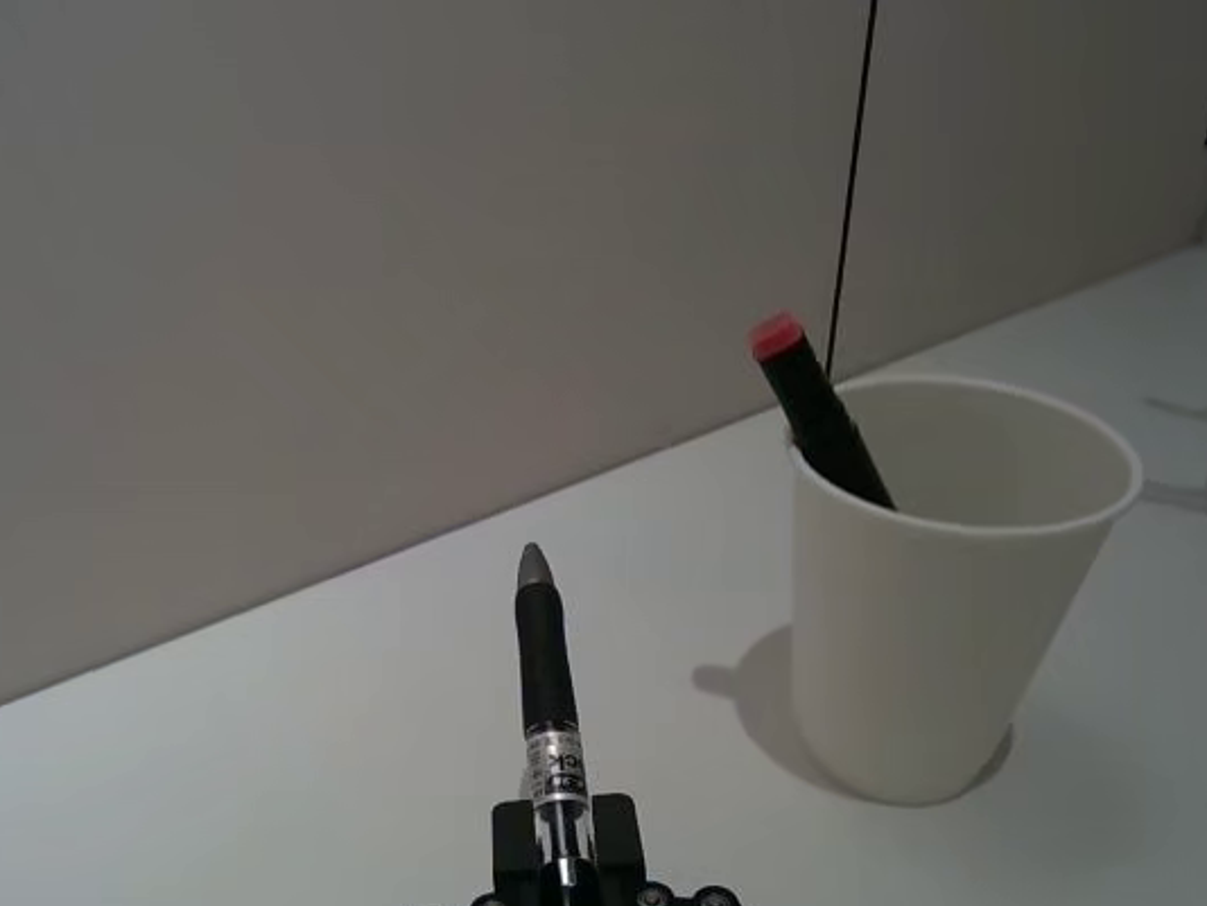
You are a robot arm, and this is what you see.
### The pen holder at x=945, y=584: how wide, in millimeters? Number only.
79

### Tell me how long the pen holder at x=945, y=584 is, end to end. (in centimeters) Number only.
12

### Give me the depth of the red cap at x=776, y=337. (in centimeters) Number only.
22

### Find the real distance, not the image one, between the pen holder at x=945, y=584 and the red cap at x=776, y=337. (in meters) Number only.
0.07

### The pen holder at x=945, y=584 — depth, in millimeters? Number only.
219

